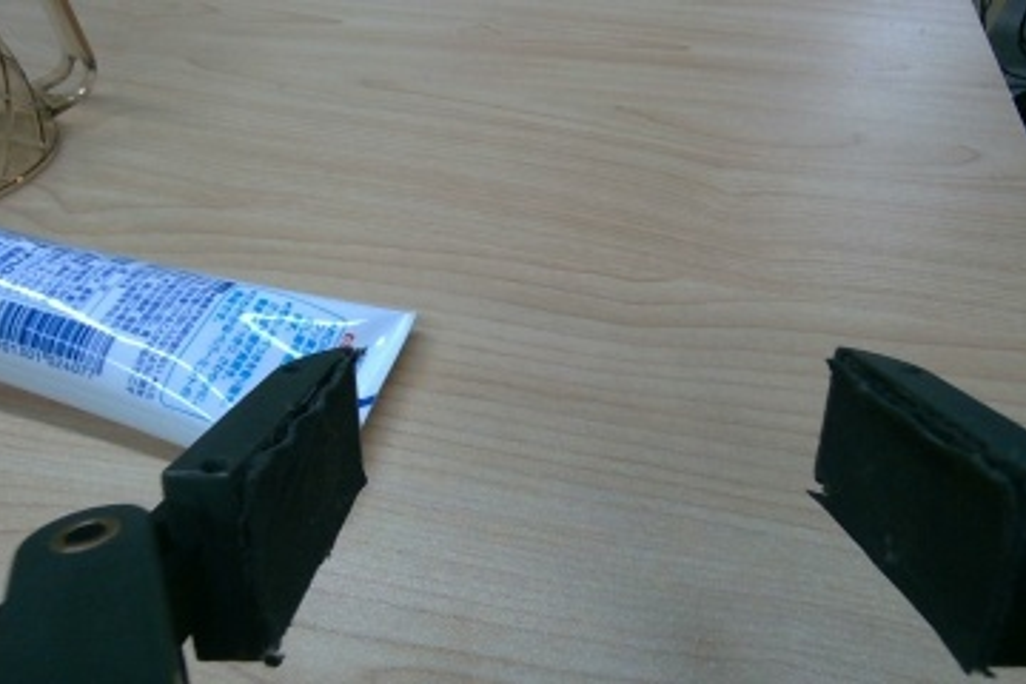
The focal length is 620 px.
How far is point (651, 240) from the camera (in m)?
0.210
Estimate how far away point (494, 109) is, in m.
0.261
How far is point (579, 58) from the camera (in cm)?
28.6
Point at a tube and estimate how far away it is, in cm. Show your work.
Location: (146, 334)
Edge pixels: (141, 429), (172, 272)
Span in pixels = √((172 − 141)² + (429 − 272)²) = 160 px
True span ≈ 4.2 cm
Distance = focal length × true span ÷ span in pixels = 620 × 4.2 ÷ 160 = 16.3 cm
